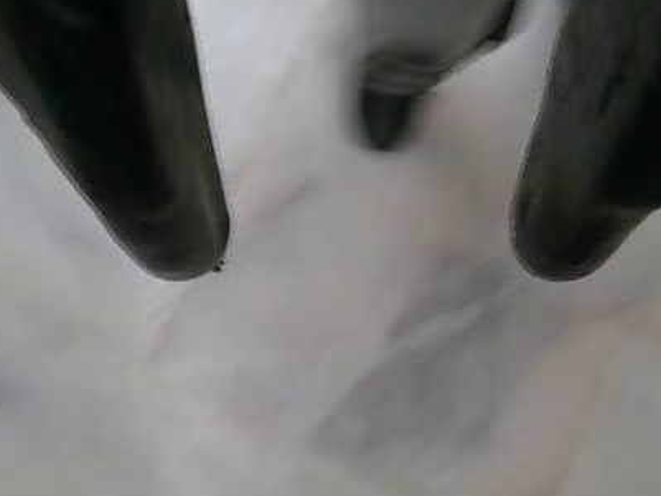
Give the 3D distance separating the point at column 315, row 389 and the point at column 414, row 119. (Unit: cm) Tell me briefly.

Straight-line distance, the point at column 315, row 389 to the point at column 414, row 119: 28.0 cm.

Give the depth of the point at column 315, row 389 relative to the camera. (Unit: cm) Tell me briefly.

In camera coordinates, the point at column 315, row 389 has a depth of 64.0 cm.

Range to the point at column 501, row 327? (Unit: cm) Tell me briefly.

The camera sees the point at column 501, row 327 at a depth of 64.6 cm.

